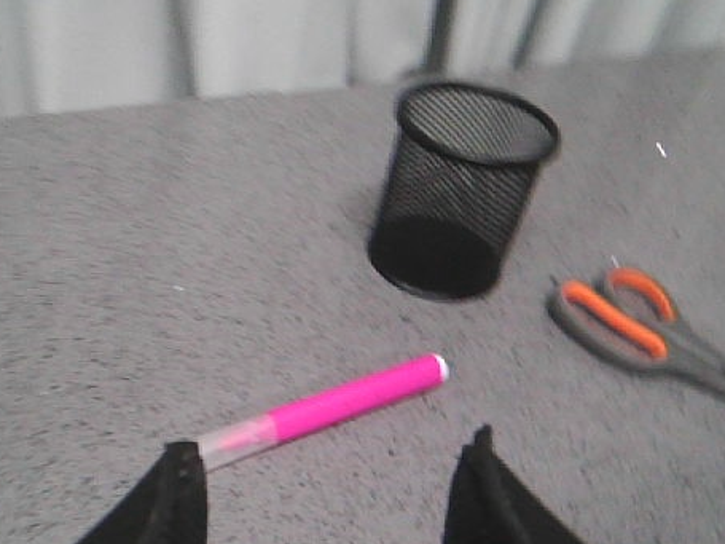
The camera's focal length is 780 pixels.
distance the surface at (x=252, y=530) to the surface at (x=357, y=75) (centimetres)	46.4
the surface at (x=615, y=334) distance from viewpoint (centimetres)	44.7
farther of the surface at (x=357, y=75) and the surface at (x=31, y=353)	surface at (x=357, y=75)
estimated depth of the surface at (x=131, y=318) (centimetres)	38.9
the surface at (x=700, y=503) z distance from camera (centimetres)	36.7
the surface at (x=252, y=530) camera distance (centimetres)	31.3
